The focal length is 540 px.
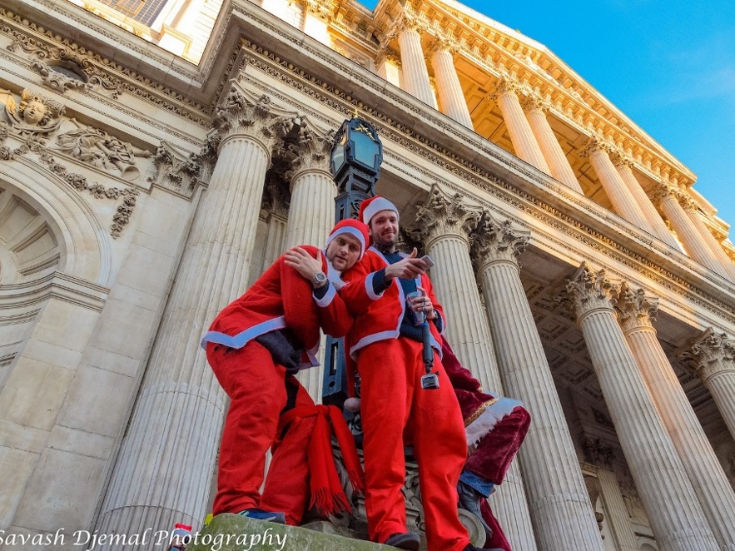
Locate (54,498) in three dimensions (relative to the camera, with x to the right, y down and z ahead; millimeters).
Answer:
(-3923, 2803, 6898)

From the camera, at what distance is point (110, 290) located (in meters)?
9.06

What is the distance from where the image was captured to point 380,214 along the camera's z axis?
3.44 meters

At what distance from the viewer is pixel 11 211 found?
390 inches

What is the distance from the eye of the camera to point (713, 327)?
56.0 feet

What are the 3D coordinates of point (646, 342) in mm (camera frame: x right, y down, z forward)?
(7521, 1807, 14521)

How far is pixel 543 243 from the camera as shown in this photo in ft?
48.1

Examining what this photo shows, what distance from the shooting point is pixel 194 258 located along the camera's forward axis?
8.17 metres

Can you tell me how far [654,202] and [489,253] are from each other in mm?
15505

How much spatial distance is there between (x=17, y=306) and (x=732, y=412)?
1780 cm

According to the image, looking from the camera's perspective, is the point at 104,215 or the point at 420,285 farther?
the point at 104,215

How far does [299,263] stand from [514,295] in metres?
10.1

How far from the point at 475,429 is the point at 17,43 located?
41.7 feet

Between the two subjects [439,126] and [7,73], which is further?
[439,126]

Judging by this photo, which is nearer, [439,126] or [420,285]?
[420,285]

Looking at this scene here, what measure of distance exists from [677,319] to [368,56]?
1462cm

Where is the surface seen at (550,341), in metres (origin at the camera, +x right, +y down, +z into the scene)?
(6.37, 2.30, 18.80)

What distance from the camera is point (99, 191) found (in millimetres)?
10255

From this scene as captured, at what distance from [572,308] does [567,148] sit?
35.8 feet

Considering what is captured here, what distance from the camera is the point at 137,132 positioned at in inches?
450

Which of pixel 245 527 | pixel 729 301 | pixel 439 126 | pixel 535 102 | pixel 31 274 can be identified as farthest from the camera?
pixel 535 102

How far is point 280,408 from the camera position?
2647mm

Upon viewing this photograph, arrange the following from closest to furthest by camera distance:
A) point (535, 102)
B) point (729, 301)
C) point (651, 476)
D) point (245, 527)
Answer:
point (245, 527) → point (651, 476) → point (729, 301) → point (535, 102)
